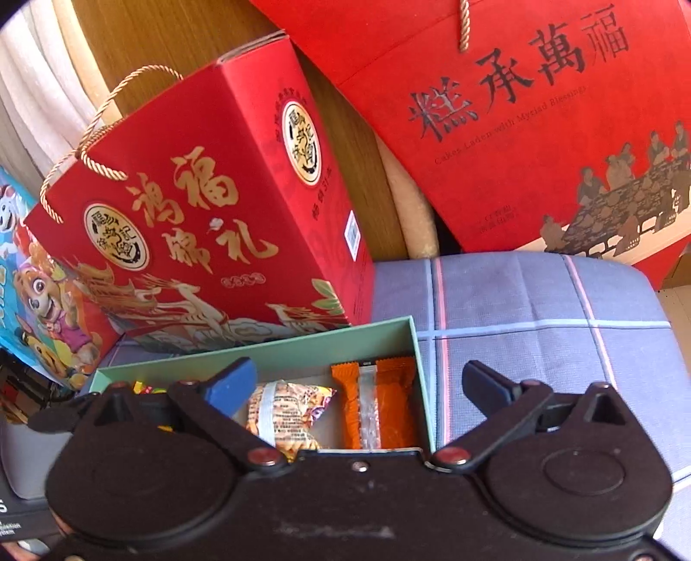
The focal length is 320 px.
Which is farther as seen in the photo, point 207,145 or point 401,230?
point 401,230

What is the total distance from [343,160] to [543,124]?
0.185m

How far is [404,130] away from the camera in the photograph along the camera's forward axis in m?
0.235

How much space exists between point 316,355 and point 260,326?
58mm

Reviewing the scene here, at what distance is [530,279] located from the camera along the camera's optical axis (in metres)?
0.289

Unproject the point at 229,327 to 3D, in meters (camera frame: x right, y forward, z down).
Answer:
(-0.118, 0.279, 0.039)

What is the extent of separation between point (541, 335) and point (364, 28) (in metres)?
0.283

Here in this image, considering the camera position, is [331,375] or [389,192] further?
[389,192]

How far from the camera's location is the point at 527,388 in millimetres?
83

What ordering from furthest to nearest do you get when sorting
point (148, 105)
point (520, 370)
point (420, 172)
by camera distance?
point (420, 172) → point (520, 370) → point (148, 105)

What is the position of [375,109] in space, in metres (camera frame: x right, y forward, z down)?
(0.014, 0.223, -0.136)

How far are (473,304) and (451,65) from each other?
21.0cm

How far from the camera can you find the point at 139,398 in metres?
0.075

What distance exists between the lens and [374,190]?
0.309 m

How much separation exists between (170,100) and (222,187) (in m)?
0.059

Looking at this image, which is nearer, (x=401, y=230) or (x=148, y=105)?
(x=148, y=105)

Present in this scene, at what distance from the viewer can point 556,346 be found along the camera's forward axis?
23.6 centimetres

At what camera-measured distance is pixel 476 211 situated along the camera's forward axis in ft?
0.956

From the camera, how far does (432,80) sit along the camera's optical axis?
20.1 cm

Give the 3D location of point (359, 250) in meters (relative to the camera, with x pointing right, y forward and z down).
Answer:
(0.002, 0.302, -0.033)

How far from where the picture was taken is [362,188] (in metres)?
0.307

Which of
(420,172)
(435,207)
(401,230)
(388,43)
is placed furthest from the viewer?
(401,230)

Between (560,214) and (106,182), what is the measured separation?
1.312ft
